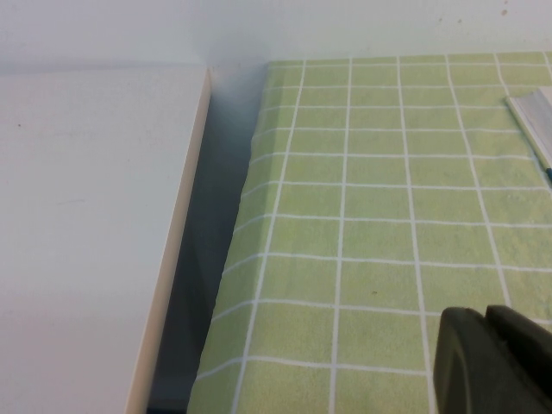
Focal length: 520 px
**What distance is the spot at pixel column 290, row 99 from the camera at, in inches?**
Roughly 19.6 inches from the viewpoint.

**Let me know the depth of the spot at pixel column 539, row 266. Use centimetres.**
Maybe 32.0 centimetres.

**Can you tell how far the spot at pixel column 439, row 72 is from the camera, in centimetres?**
Estimated at 51.9 centimetres.

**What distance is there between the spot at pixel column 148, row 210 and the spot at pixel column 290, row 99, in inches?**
Somewhere around 7.4 inches.

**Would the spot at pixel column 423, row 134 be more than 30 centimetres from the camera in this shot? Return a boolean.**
true

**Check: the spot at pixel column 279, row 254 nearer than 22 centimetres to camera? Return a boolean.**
false

